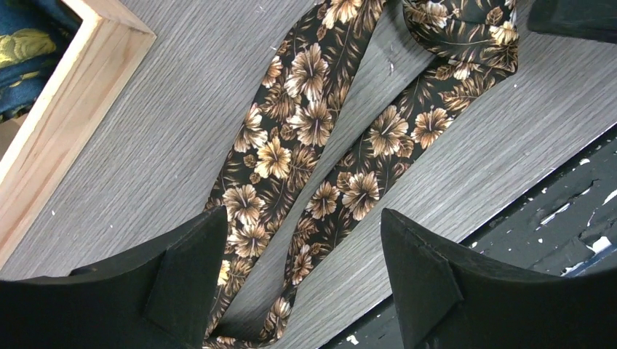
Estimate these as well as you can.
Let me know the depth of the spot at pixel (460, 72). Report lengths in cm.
around 17.4 centimetres
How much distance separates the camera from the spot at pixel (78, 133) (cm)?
around 19.7 centimetres
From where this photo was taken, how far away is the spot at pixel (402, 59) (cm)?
around 18.4 centimetres
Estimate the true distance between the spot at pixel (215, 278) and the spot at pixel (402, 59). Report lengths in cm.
around 15.5 centimetres
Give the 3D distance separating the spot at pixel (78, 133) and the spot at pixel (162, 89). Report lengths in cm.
around 6.0 centimetres
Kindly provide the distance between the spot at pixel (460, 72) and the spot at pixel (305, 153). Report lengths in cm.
around 9.9 centimetres
